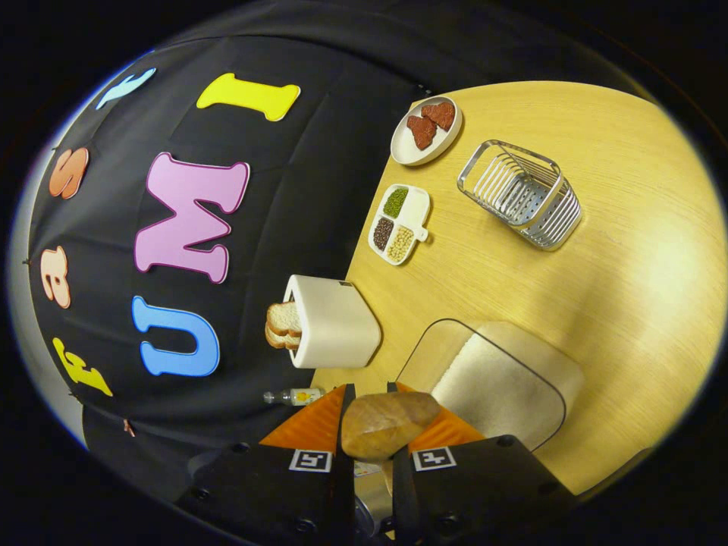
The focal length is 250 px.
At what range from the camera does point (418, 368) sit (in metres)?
0.35

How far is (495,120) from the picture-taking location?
0.28 meters

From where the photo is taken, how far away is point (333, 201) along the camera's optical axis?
659 mm

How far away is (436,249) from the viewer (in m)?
0.39

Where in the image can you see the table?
(662, 273)

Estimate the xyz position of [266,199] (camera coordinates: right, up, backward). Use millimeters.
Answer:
(-258, 221, -578)

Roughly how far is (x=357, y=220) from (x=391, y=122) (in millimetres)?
408

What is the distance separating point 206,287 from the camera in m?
0.57

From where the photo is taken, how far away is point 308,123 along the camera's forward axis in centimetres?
55.4

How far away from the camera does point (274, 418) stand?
816mm

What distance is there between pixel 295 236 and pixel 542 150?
0.61 metres

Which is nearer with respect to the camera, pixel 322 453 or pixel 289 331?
pixel 322 453

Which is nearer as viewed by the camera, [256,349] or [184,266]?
[184,266]

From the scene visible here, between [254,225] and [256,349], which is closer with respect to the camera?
[254,225]

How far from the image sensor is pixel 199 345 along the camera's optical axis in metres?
0.60

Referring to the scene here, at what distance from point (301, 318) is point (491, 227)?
34.9 cm

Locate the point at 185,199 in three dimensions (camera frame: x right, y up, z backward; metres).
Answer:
(-0.465, 0.220, -0.474)
